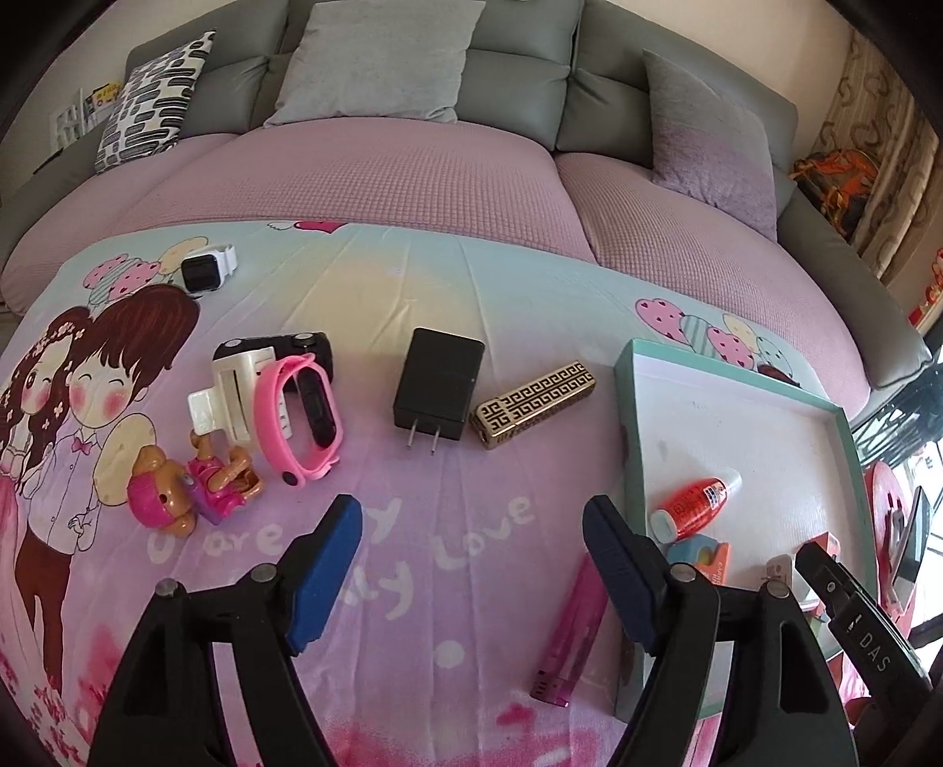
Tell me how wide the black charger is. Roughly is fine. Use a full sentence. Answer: The physical width of the black charger comes out to 39 mm.
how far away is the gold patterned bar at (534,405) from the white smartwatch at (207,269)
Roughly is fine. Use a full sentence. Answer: The real-world distance between the white smartwatch and the gold patterned bar is approximately 268 mm.
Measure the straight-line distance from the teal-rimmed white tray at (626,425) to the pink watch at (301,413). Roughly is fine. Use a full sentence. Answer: From the teal-rimmed white tray to the pink watch it is 190 mm.
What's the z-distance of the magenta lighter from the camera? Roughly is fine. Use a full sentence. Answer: The camera sees the magenta lighter at a depth of 140 mm.
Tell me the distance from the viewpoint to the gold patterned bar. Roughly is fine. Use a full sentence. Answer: The gold patterned bar appears at a camera distance of 200 mm.
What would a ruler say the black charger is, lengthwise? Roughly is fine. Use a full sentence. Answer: From one end to the other, the black charger is roughly 57 mm.
